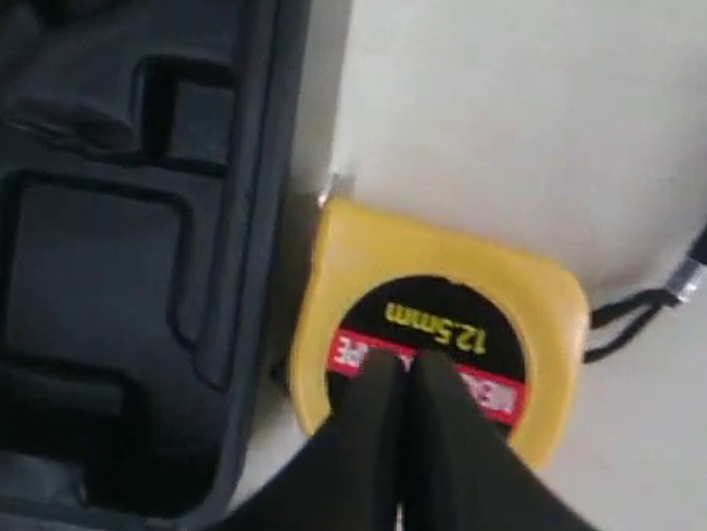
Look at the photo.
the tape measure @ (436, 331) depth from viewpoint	152 millimeters.
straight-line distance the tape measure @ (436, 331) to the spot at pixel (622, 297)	46 millimeters.
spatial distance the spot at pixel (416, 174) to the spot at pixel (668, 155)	54 millimeters.
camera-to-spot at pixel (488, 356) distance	152 millimeters.
